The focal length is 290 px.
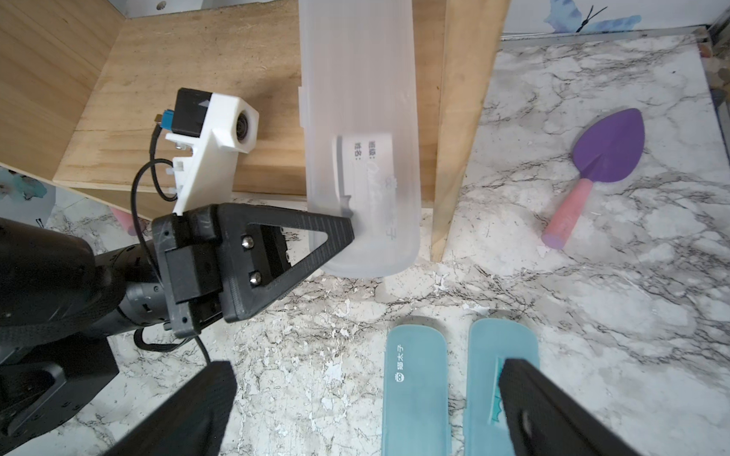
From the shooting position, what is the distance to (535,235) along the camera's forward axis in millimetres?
383

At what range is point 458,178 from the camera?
0.16 m

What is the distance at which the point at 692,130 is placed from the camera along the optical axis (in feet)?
1.25

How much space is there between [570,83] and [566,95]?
22 mm

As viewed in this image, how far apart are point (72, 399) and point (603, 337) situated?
483 millimetres

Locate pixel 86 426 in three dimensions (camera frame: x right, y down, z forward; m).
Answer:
(-0.413, 0.274, 0.426)

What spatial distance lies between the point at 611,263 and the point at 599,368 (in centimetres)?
11.6

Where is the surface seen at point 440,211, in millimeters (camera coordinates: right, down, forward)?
(53, -12, 204)

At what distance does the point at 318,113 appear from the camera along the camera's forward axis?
0.19 metres

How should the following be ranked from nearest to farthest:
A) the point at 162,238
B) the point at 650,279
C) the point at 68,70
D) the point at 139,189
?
the point at 162,238, the point at 139,189, the point at 68,70, the point at 650,279

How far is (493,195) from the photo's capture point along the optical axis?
0.41m

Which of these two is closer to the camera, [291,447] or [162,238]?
[162,238]

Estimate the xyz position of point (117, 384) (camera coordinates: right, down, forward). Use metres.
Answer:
(-0.376, 0.221, 0.435)

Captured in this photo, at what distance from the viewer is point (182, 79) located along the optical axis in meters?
0.28

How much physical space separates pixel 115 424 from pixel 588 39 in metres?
0.90

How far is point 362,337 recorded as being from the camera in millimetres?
390

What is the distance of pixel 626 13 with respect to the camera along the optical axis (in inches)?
17.16

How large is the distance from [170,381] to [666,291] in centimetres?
65.2

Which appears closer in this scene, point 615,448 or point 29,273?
point 615,448

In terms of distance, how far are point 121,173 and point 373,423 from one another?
0.37 metres

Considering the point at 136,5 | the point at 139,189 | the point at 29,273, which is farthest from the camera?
the point at 136,5

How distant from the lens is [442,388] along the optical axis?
34.9 cm

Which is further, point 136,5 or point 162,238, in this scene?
point 136,5
